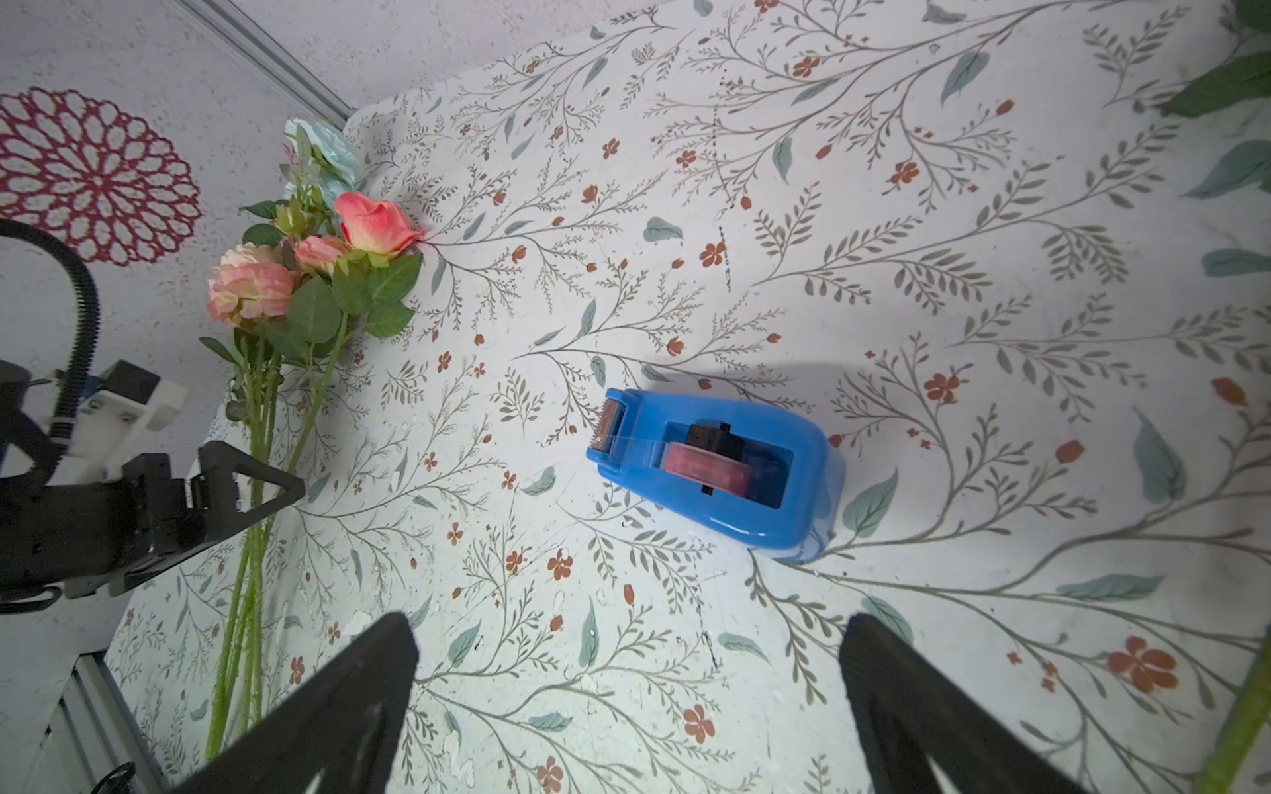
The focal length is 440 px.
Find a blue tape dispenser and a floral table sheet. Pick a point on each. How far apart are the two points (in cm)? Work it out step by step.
Blue tape dispenser: pixel (735, 464), depth ≈ 18.3 cm
Floral table sheet: pixel (884, 219), depth ≈ 23.8 cm
Gap in the image plane ≈ 14.7 cm
Depth gap = 23.8 - 18.3 = 5.5 cm
Straight-line distance = sqrt(gap in the image plane^2 + depth gap^2) = sqrt(14.7^2 + 5.5^2) = 15.7 cm
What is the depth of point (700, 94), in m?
0.330
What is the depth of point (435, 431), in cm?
35.5
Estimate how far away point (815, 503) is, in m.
0.172
